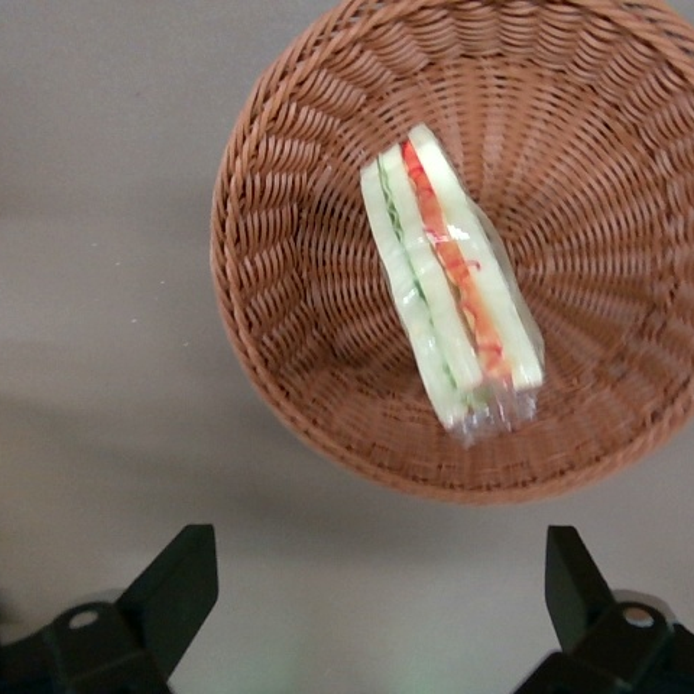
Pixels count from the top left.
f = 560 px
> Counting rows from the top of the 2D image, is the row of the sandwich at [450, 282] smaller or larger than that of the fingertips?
The row number is smaller for the sandwich at [450, 282].
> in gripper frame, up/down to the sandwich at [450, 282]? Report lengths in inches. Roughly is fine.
3 inches up.
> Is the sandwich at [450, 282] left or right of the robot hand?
The answer is right.
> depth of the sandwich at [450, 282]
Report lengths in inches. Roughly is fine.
Close to 10 inches.
